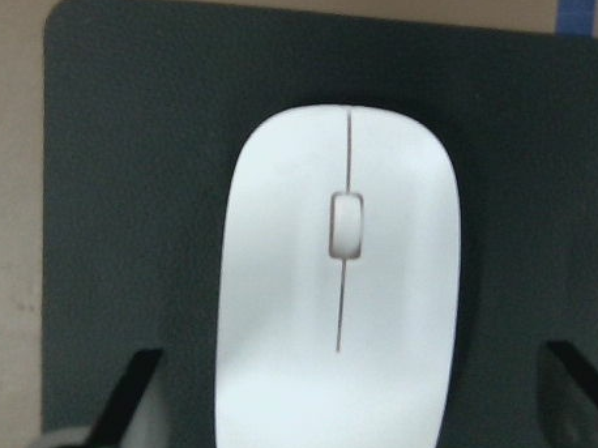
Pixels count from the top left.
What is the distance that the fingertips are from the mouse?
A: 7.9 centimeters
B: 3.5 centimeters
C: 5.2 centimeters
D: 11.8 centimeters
B

